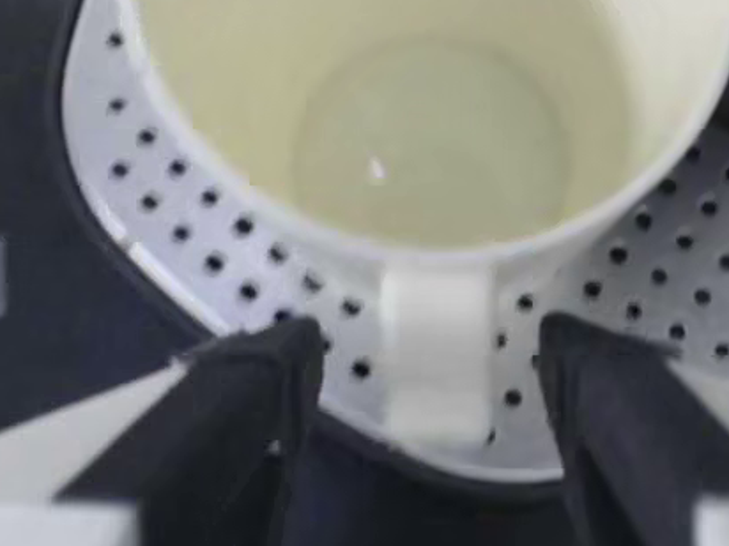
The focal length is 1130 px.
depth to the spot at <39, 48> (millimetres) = 271
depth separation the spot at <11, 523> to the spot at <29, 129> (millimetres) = 200
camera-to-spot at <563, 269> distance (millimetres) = 226
